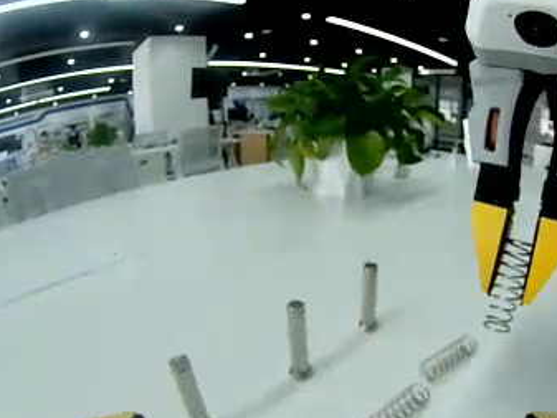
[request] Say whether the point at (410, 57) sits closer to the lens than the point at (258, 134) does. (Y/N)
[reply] N
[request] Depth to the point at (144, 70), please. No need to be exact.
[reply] 4.8 m
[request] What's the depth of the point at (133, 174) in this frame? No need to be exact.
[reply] 1.1 m
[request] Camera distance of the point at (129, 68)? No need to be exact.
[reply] 5.4 m
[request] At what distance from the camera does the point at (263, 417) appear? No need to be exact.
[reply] 0.2 m
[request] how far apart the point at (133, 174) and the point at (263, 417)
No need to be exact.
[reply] 1.1 m
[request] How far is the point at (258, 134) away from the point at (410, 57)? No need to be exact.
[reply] 3.3 m
